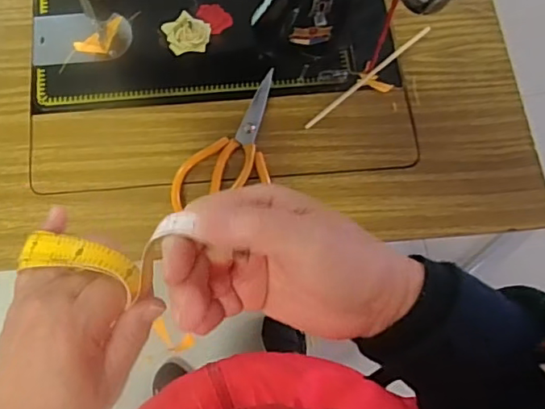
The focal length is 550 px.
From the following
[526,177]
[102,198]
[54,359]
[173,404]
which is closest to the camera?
[54,359]

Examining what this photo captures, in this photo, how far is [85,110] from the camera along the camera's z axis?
1.907 ft

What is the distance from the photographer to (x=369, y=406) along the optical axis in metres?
0.428

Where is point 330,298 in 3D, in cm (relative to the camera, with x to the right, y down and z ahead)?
(2.6, 4.4, 28.1)

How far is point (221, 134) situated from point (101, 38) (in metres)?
0.177

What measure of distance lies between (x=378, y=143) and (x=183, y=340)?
772 millimetres

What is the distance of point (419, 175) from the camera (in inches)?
24.24

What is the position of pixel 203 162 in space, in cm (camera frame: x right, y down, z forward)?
(-7.4, -4.5, 57.6)

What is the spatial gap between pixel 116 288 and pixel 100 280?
10 millimetres

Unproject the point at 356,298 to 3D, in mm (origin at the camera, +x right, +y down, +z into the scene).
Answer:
(38, 44, 280)

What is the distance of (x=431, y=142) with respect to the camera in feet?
2.041

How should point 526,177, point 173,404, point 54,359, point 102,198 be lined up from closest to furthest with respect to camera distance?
1. point 54,359
2. point 173,404
3. point 102,198
4. point 526,177

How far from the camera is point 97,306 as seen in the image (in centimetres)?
28.8

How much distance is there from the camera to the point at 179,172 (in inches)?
22.36

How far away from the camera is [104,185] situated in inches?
22.47

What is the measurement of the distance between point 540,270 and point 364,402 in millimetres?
1161

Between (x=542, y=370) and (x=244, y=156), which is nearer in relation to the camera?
(x=542, y=370)

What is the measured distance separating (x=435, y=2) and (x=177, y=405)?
0.403 metres

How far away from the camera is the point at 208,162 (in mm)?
577

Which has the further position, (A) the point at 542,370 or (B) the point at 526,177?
(B) the point at 526,177

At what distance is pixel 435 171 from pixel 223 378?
0.320m

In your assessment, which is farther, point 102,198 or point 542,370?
point 102,198

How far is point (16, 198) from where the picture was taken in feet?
1.795
